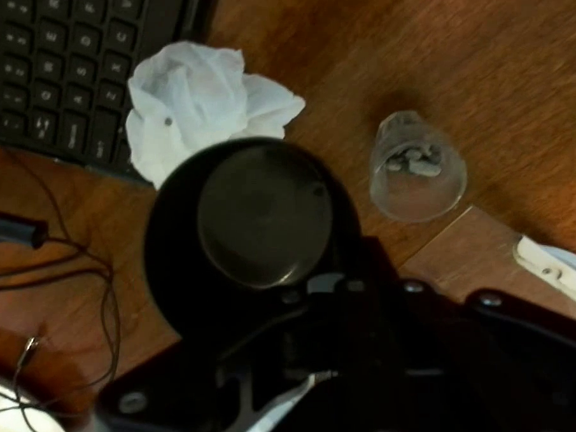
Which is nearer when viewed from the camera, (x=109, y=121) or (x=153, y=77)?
(x=153, y=77)

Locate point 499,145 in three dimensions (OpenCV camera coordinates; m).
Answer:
(0.136, -0.045, 0.306)

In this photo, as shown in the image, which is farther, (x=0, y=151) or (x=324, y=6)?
(x=0, y=151)

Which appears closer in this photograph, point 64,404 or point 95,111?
point 95,111

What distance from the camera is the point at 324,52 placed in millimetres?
281

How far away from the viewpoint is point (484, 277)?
0.368 metres

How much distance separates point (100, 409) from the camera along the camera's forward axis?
8.1 centimetres

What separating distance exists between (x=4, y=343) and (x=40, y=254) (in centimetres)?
13.9

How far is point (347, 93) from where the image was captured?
0.294 metres

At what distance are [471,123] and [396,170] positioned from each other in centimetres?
6.8

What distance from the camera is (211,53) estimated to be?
0.869 feet

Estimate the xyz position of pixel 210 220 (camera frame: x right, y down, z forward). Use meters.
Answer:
(-0.033, 0.002, 0.196)

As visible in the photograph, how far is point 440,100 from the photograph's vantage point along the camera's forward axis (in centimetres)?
29.2

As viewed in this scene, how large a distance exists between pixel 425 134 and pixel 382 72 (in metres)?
0.051

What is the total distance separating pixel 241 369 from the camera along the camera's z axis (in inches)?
4.00

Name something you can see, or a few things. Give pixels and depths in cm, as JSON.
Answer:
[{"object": "pot", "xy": [263, 216], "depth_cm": 19.3}]

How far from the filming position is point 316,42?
0.278m

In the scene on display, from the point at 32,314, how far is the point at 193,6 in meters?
0.333
